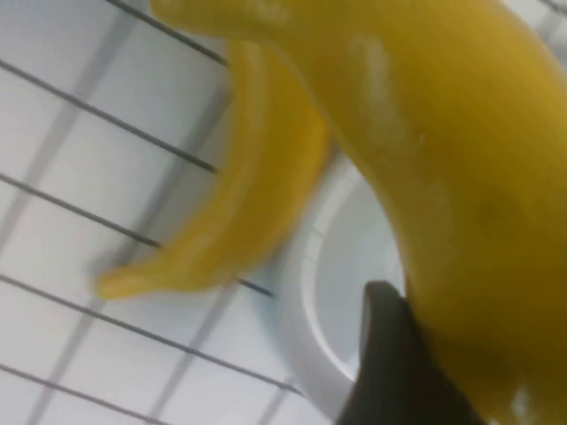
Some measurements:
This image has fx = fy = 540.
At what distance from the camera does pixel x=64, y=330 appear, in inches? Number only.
9
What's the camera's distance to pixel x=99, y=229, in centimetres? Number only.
22
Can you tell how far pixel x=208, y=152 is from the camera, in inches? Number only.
8
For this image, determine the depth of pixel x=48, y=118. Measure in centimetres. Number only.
21
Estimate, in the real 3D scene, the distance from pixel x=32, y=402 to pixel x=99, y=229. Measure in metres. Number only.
0.09
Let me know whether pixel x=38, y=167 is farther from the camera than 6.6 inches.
yes
